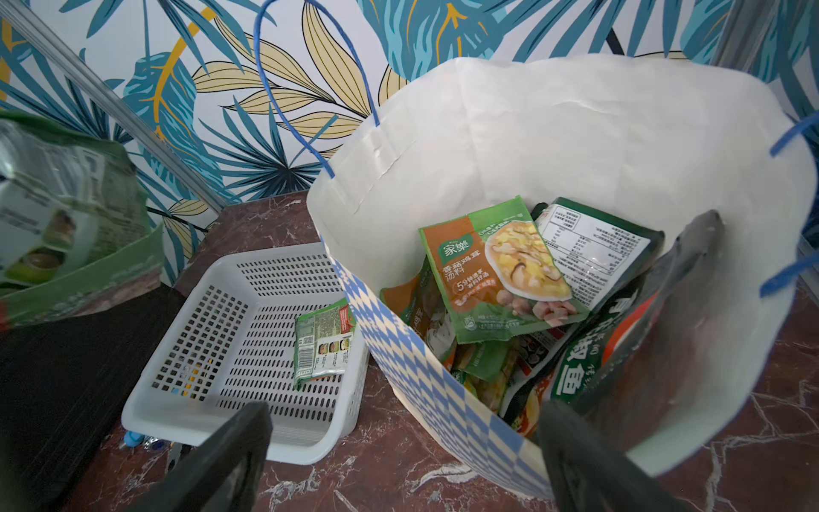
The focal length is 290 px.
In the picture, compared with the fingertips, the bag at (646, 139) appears higher.
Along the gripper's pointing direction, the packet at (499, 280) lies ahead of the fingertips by 18.5 centimetres.
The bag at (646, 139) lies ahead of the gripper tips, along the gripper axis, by 18.3 centimetres.
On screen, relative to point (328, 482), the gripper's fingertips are higher.
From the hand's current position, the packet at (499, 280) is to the right.
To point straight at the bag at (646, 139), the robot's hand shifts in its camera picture up.
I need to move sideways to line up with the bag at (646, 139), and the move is 19.5 centimetres right.
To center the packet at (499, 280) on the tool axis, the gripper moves 9.5 centimetres right and 6.5 centimetres down.
